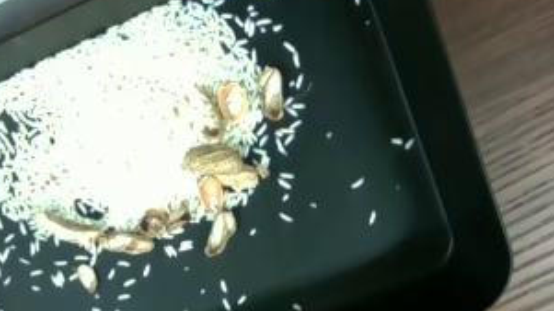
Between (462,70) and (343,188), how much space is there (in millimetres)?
75

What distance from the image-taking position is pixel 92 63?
0.900ft

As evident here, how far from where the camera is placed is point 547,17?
0.967 ft

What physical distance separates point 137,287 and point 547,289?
0.202 m

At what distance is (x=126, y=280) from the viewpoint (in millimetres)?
291

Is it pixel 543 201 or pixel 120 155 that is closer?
pixel 120 155

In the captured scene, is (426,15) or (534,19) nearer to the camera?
(426,15)

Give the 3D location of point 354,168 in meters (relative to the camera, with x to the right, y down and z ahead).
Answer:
(0.035, 0.007, 0.294)

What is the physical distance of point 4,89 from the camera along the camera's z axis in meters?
0.273

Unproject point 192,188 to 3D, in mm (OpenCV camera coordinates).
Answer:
(-41, 16, 284)

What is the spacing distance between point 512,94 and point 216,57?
5.38 inches

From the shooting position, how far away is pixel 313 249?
297mm

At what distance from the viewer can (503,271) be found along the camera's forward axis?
0.272 meters

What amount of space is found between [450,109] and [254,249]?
108 millimetres

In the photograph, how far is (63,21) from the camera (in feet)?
0.847

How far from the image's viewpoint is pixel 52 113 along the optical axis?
0.905 ft

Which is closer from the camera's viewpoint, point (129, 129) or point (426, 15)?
point (426, 15)

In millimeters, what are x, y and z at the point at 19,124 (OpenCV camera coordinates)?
(-124, -16, 276)

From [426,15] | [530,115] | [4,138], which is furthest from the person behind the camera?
[530,115]

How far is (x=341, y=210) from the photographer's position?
29.6cm

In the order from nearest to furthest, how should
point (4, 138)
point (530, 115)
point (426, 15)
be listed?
point (426, 15)
point (4, 138)
point (530, 115)

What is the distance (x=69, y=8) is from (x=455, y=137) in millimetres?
172

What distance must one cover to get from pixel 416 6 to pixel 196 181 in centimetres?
12.0
